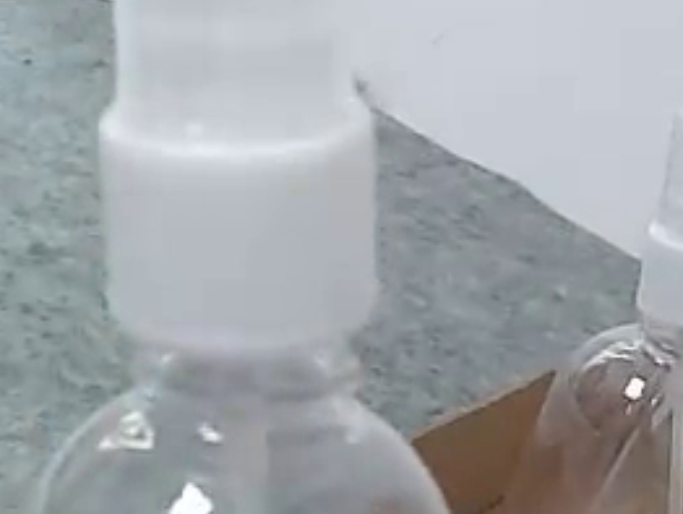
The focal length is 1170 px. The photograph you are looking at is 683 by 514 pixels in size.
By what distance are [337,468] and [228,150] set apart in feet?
0.107

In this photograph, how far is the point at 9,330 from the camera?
1.250 ft

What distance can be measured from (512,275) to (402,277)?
5.5 cm

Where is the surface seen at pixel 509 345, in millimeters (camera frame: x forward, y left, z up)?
(463, -65, -35)

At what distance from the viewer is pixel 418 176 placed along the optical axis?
1.920ft

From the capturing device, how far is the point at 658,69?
540mm

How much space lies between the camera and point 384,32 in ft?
2.101

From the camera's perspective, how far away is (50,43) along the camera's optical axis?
0.609 metres

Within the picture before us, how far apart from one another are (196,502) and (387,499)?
0.018 m

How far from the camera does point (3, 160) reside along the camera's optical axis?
48.4 centimetres

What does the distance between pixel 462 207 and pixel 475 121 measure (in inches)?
2.56

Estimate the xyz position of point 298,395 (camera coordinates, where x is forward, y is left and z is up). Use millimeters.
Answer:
(103, 4, -12)

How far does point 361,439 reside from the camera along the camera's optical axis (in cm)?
10.9

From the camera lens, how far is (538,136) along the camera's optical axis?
1.928ft

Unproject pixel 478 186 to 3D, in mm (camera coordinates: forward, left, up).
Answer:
(593, -67, 34)

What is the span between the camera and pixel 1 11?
62.9 cm
